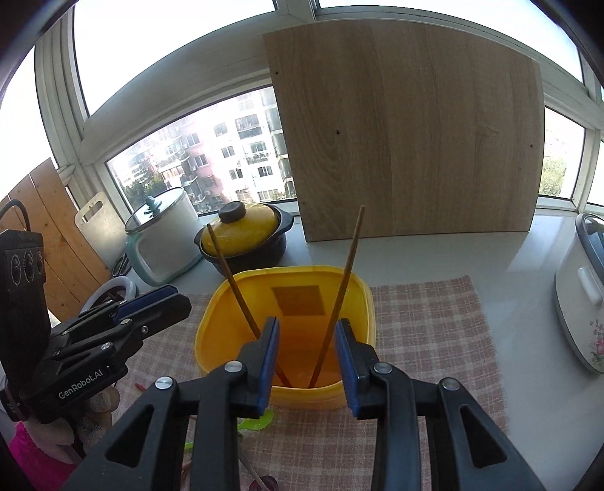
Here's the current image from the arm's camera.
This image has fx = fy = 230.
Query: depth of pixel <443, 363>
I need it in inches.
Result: 9.4 inches
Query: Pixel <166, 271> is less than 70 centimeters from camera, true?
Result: yep
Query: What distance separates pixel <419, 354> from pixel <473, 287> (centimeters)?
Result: 14.9 centimeters
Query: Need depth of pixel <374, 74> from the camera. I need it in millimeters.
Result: 258 millimeters
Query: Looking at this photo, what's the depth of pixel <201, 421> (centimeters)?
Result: 5.0 centimeters
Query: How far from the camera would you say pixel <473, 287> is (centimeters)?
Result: 29.7 centimeters
